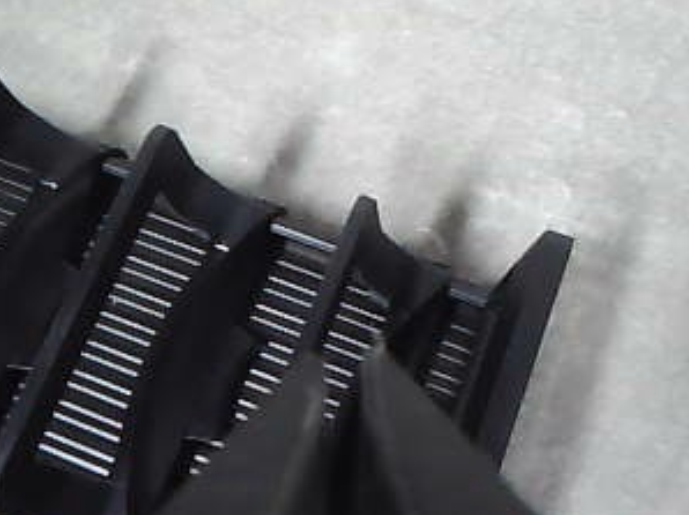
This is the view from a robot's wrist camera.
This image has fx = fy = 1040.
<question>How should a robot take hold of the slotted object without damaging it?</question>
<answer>Grip one of its solid parts gently and avoid squeezing or bending the thin slats.</answer>
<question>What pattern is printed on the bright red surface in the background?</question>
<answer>The background surface is pale grey, not red.</answer>
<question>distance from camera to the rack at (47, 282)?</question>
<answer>The rack at (47, 282) lies at roughly 334 millimeters from the camera.</answer>
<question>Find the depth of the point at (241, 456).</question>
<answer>The range from the camera to the point at (241, 456) is 97 millimeters.</answer>
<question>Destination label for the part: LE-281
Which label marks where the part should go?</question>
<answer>LE-281</answer>
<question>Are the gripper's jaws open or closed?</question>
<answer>The jaws are slightly open, with a narrow gap between their tips.</answer>
